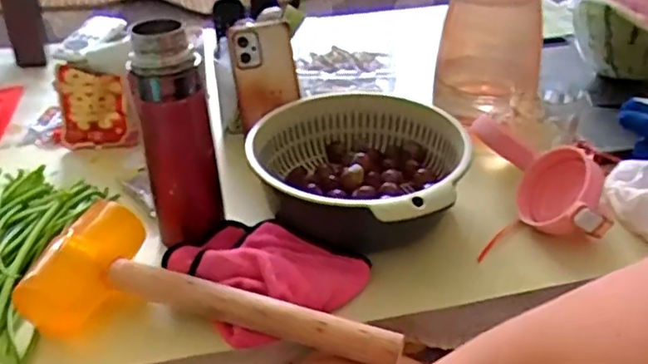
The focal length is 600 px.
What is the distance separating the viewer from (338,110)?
0.709 metres

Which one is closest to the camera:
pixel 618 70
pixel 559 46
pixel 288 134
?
pixel 288 134

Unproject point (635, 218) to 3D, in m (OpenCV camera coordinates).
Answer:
(0.317, 0.037, 0.614)

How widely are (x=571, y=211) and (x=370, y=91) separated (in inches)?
16.05

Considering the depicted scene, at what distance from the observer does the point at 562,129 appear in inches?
27.65

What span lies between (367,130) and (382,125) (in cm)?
2.2

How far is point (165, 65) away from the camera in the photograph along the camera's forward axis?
51.3 centimetres

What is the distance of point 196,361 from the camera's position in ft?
1.666

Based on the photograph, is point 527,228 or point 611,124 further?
point 611,124

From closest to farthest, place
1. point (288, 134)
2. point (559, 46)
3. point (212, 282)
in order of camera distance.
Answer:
1. point (212, 282)
2. point (288, 134)
3. point (559, 46)

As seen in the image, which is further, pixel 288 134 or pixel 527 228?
pixel 288 134

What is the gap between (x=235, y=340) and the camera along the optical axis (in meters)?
0.493

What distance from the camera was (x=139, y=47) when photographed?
49.8 cm

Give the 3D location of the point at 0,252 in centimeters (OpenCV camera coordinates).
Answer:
(-29.4, 6.4, 54.8)

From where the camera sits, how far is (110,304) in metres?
0.513

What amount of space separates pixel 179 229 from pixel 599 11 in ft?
2.293

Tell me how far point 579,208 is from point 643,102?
0.290 meters

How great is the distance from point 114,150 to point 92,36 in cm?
16.3

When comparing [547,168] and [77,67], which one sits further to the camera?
[77,67]

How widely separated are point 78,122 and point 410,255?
0.456m

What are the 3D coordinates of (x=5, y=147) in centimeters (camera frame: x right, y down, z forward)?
(-41.7, -4.5, 78.9)

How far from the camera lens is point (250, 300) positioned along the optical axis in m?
0.490

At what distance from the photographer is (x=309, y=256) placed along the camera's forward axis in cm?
55.3
